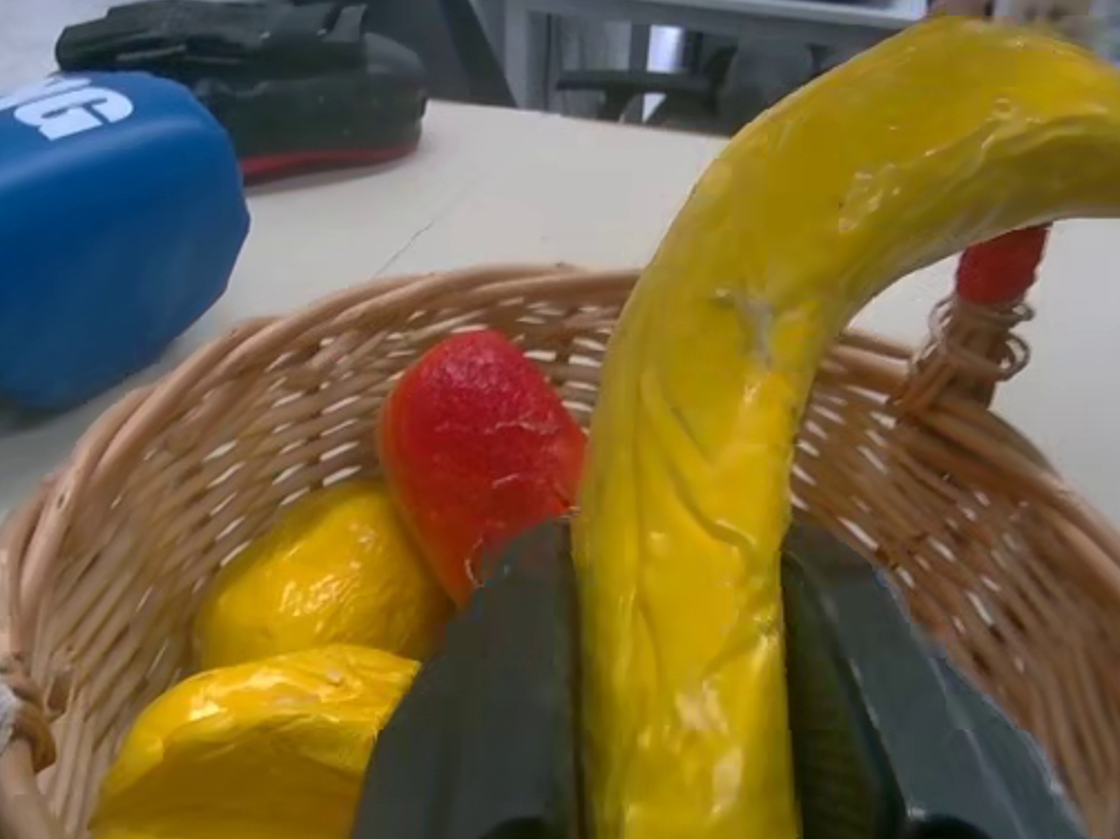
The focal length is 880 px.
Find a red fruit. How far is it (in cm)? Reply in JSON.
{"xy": [483, 440], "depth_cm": 19.8}
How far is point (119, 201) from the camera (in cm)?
32.4
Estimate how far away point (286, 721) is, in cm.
14.9
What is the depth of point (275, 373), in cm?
20.2
